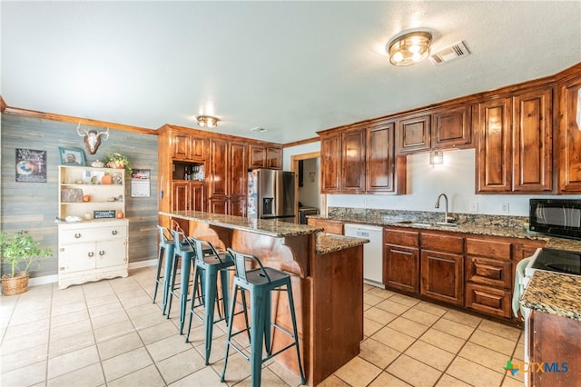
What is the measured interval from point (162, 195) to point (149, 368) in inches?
120

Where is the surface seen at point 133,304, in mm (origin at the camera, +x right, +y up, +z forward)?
(-1801, -1279, 3059)

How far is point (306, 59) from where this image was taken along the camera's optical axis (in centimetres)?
211

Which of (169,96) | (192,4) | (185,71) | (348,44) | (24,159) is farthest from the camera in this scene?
(24,159)

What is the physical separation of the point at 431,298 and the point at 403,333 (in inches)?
33.4

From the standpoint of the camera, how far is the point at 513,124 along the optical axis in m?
2.66

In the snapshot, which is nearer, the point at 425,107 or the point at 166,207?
the point at 425,107

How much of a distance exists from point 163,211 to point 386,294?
3.65m

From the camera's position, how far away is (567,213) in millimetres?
2316

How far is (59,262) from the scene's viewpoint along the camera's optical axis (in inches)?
138

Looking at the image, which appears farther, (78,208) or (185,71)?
(78,208)

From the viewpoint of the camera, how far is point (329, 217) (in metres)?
4.18

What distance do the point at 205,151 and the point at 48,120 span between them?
2154mm

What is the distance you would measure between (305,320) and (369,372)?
64cm

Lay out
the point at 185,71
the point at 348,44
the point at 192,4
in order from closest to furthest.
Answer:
the point at 192,4 < the point at 348,44 < the point at 185,71

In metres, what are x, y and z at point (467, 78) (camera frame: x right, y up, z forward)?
(1.64, 1.06, 2.46)

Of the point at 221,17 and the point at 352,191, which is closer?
the point at 221,17

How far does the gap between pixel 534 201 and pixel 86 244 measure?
537cm

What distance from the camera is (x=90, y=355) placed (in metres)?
2.11

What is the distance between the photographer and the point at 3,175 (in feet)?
11.3

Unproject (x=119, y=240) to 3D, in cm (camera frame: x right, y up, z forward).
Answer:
(-257, -70, 399)

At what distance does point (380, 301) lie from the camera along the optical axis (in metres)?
3.17

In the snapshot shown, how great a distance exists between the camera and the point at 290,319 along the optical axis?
6.35 feet
